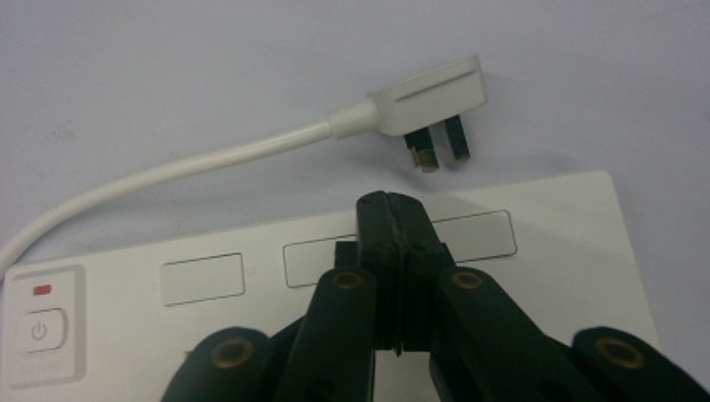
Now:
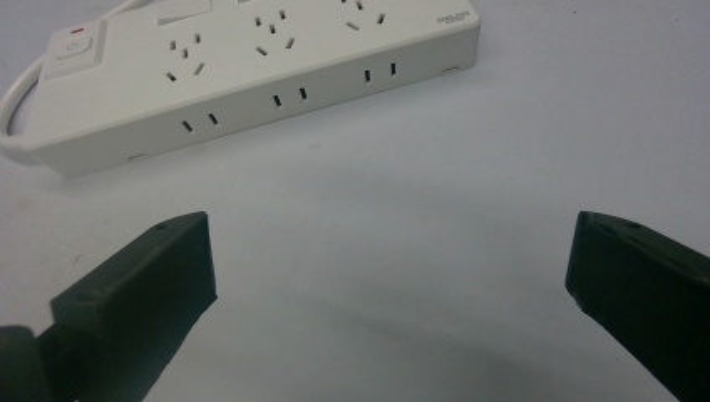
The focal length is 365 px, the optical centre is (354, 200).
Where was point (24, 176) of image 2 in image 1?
out of view
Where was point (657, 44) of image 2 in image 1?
out of view
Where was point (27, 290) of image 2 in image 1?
out of view
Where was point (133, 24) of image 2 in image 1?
[123, 289]
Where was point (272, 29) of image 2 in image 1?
hidden
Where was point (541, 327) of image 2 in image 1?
out of view
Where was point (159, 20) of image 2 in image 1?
[163, 295]
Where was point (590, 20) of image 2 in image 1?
out of view
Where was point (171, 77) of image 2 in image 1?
out of view
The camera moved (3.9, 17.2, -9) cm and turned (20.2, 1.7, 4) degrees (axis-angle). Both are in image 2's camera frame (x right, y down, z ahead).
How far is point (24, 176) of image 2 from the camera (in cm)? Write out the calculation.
Same point in image 1: out of view, so can't triangulate
Estimated depth ≈ 18.5 cm
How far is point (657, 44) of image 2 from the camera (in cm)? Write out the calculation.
Same point in image 1: out of view, so can't triangulate
Estimated depth ≈ 17.3 cm
